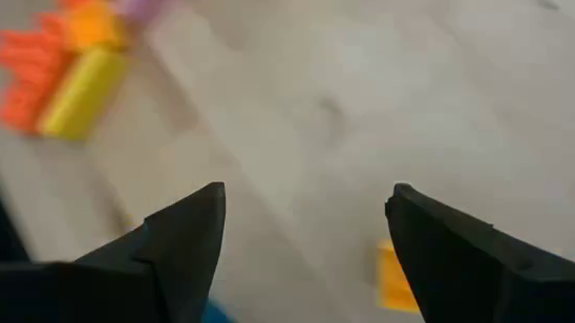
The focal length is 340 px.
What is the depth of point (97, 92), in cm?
25.5
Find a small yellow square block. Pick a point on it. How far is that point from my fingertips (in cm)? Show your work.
Where the fingertips would meet: pixel (309, 194), depth ≈ 10.9 cm
Small yellow square block: pixel (94, 25), depth ≈ 24.5 cm
Ahead = object depth - fingertip depth = 24.5 - 10.9 = 13.6 cm
Right of the fingertips ≈ -14.3 cm
Down from the fingertips ≈ -9.9 cm
Straight-line distance = √(ahead² + right² + down²) = √(13.6² + (-14.3)² + (-9.9)²) = 22.1 cm
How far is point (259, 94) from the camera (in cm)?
23.0
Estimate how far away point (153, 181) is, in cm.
24.8
